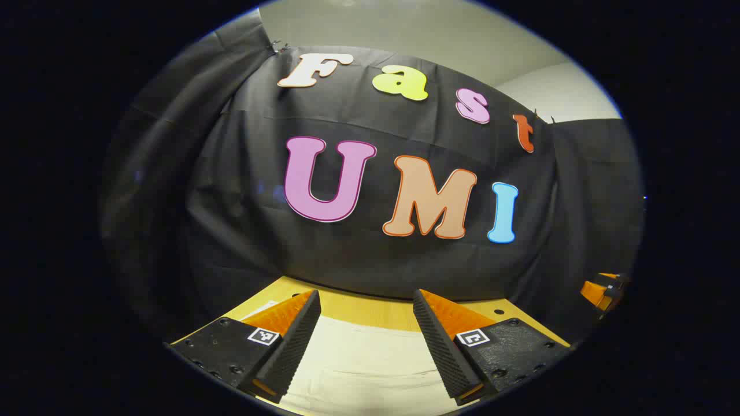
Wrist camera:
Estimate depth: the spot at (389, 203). About 59.2 centimetres.
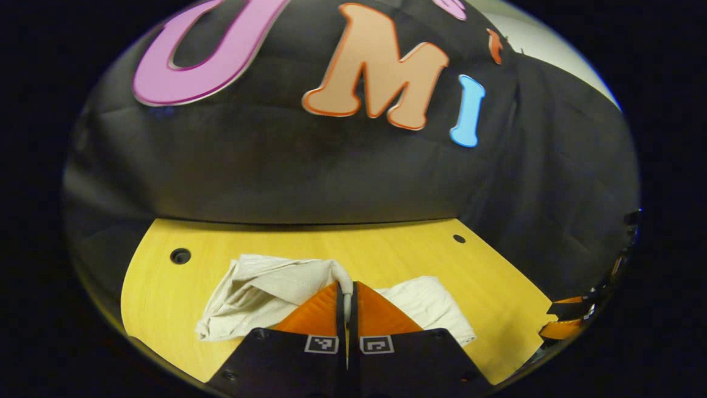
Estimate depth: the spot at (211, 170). About 27.8 centimetres.
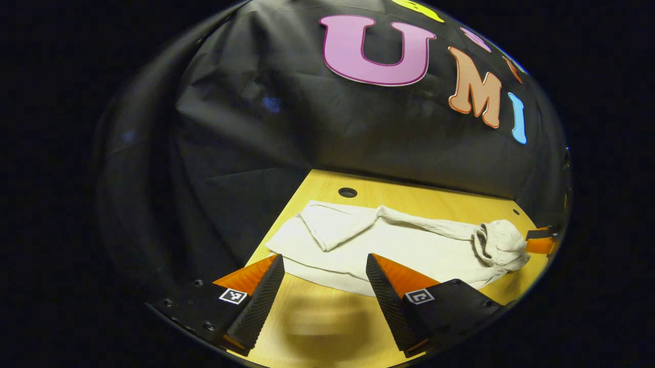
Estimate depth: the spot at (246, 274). About 9.5 centimetres.
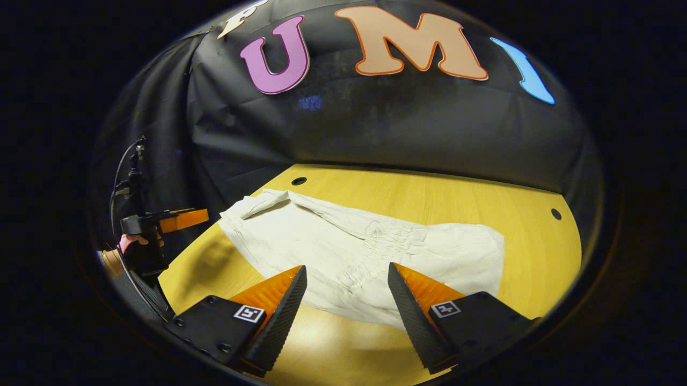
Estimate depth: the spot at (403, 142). About 43.7 centimetres.
